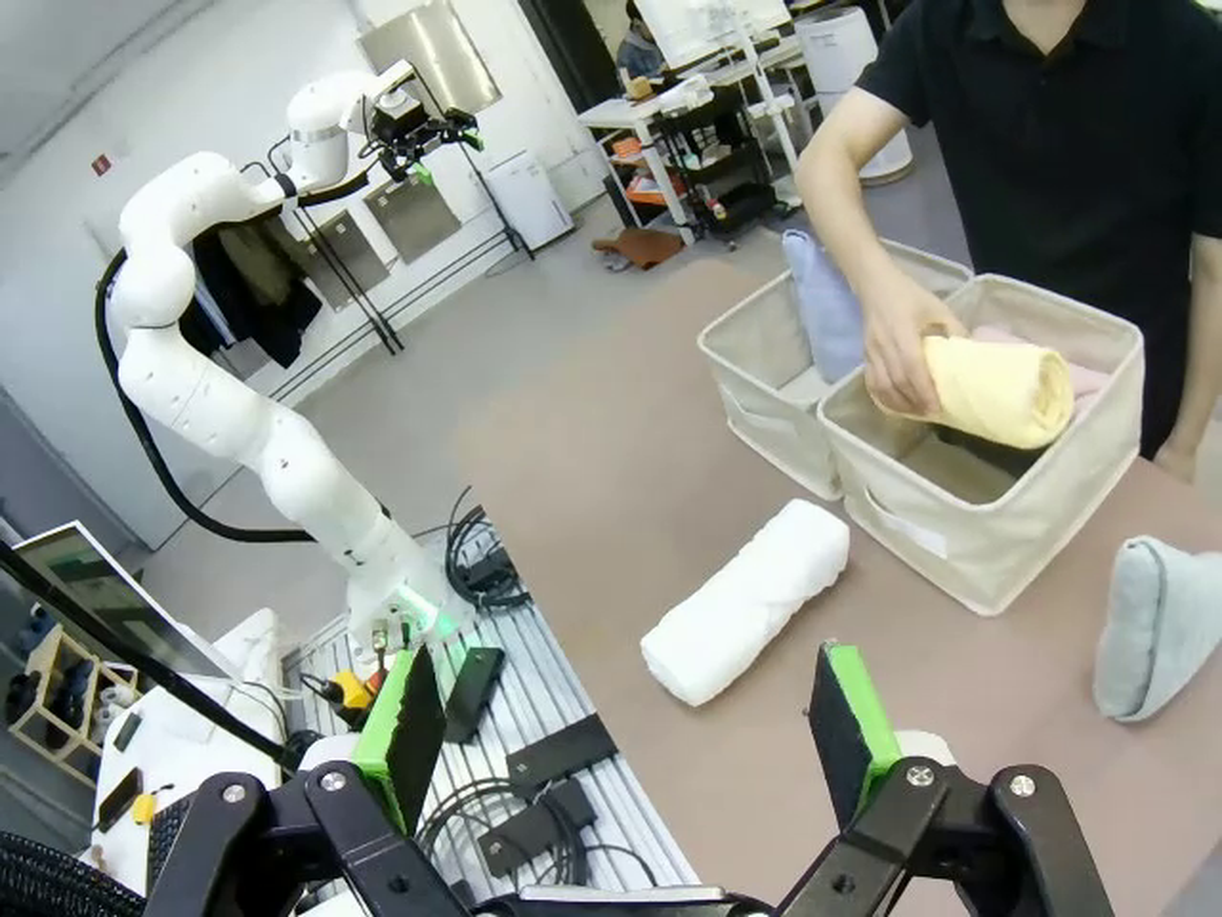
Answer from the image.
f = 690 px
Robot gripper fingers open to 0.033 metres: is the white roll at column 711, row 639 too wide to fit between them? yes
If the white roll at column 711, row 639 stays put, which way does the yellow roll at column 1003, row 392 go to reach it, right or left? left
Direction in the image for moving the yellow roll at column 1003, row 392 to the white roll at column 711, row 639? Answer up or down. down
